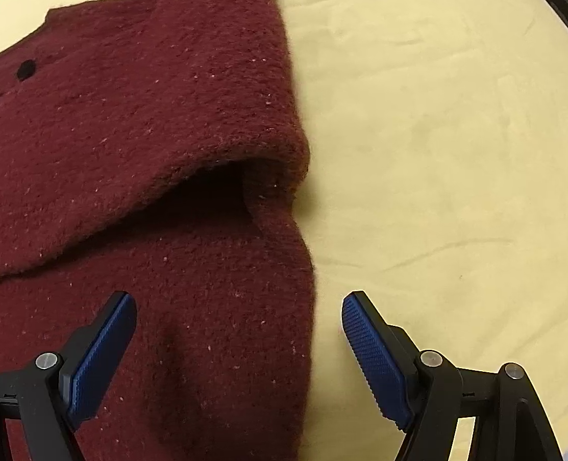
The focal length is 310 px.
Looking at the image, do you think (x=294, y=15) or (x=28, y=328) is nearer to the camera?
(x=28, y=328)

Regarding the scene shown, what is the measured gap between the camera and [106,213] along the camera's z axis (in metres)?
0.134

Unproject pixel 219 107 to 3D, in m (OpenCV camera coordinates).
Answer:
(-0.026, -0.051, 0.121)

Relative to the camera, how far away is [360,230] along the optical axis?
0.154 meters

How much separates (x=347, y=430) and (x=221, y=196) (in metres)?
0.138

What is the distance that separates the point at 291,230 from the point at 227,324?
53 millimetres

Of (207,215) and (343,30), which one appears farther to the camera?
(343,30)

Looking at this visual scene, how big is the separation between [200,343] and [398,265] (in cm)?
10.4

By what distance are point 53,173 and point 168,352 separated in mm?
122

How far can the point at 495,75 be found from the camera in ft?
0.561

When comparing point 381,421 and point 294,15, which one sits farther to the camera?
point 294,15

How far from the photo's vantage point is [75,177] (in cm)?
14.4

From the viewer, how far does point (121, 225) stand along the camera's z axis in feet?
0.486

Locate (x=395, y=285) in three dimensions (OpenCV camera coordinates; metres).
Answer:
(0.056, 0.028, 0.149)

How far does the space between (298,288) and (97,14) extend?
244mm

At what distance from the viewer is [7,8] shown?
20.0cm

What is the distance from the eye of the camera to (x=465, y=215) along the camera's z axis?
15.5 cm

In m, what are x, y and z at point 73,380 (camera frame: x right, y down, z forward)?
(-0.051, 0.040, 0.059)

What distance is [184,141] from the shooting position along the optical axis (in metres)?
0.122

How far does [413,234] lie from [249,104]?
0.103 metres

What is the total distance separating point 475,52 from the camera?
0.570 ft
